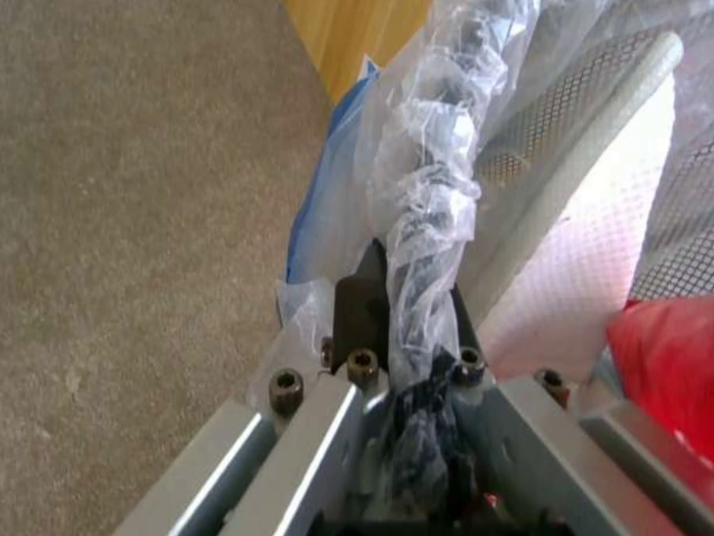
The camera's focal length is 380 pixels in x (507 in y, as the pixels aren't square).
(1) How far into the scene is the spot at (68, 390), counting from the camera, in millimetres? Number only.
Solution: 357
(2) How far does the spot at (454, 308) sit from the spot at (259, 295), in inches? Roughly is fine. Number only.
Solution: 15
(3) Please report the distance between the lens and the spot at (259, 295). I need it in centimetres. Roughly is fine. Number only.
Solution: 46
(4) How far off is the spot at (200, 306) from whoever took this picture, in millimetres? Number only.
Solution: 431
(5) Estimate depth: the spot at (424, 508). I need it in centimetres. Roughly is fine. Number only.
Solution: 10
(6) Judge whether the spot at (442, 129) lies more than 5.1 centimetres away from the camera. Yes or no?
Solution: yes
